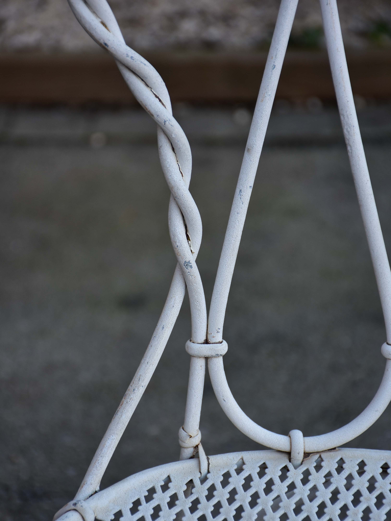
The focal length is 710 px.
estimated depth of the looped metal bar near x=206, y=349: 49 centimetres
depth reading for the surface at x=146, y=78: 46 centimetres
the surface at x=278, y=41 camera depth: 48 centimetres
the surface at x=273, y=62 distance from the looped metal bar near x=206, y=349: 20 centimetres
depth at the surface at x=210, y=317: 49 centimetres
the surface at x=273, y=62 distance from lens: 48 centimetres
